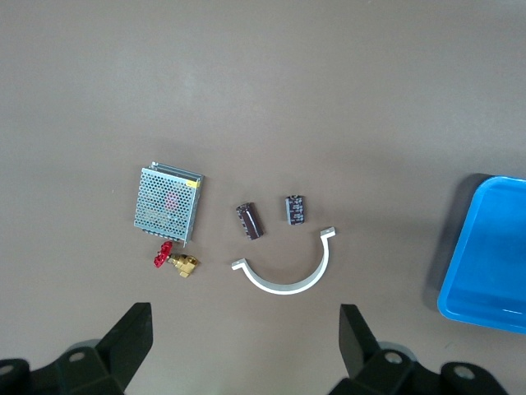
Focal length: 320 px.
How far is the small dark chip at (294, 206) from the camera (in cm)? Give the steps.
Physical size ≈ 5.0 cm
Edge pixels: (294, 195), (296, 223)
Apparent size = √((296 − 294)² + (223 − 195)²) = 28 px
Depth = focal length × physical size ÷ apparent size = 320 × 5.0 ÷ 28 = 57.1 cm
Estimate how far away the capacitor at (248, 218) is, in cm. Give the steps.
Physical size ≈ 6.5 cm
Edge pixels: (243, 204), (255, 238)
Apparent size = √((255 − 243)² + (238 − 204)²) = 36 px
Depth = focal length × physical size ÷ apparent size = 320 × 6.5 ÷ 36 = 57.8 cm
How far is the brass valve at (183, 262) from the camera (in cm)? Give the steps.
Physical size ≈ 4.7 cm
Edge pixels: (175, 254), (192, 271)
Apparent size = √((192 − 175)² + (271 − 254)²) = 24 px
Depth = focal length × physical size ÷ apparent size = 320 × 4.7 ÷ 24 = 62.7 cm
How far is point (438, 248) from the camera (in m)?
0.569
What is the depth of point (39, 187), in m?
0.610
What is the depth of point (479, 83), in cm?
50.0
